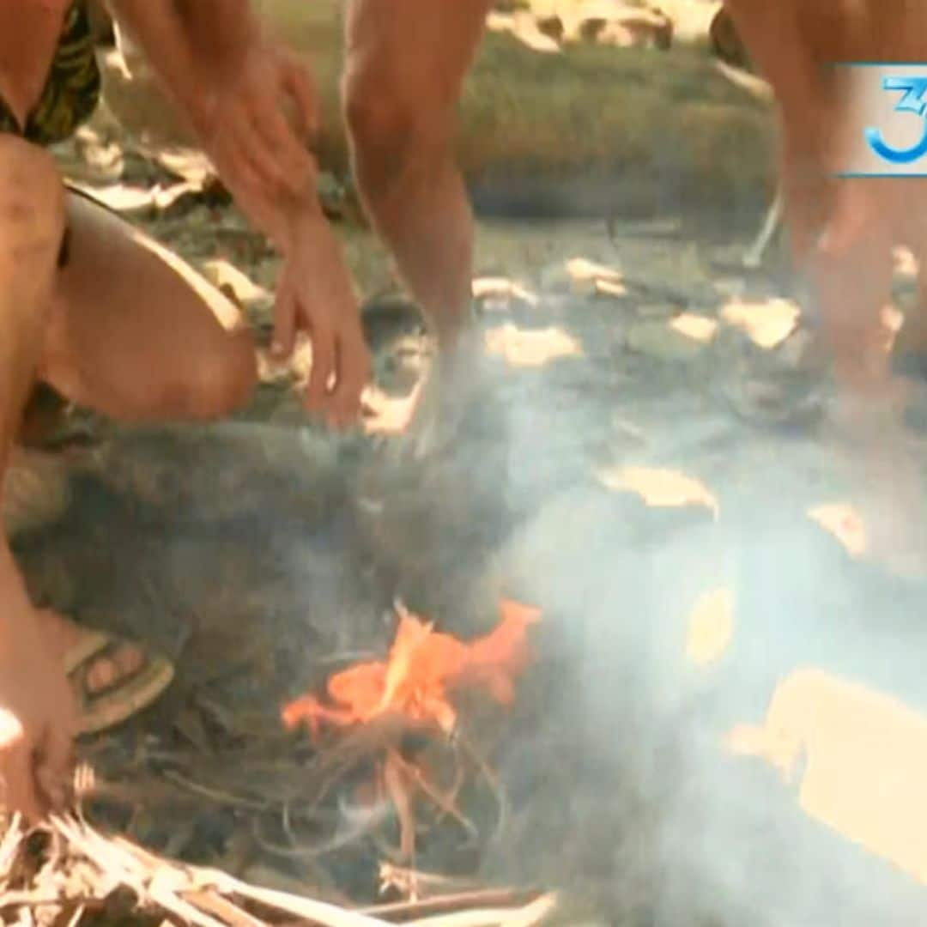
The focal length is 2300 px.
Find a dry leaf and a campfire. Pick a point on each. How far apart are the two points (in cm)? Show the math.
Dry leaf: pixel (660, 487), depth ≈ 198.3 cm
Campfire: pixel (421, 699), depth ≈ 197.6 cm
Difference in the image plane ≈ 27.4 cm
Depth difference = 198.3 − 197.6 = 0.7 cm
Distance = √(difference in the image plane² + depth difference²) = √(27.4² + 0.7²) = 27.4 cm
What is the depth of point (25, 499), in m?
1.994
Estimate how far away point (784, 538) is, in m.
1.969
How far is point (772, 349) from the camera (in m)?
1.980
